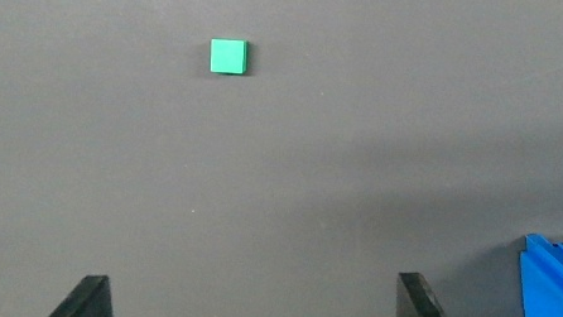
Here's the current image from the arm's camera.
Could a parallel gripper set to 6.7 cm close around the green cube? Reply YES or NO.
=> YES
i need the depth for the green cube
I need it in cm. Round it. Reply in plain English.
=> It's roughly 54 cm from the lens.
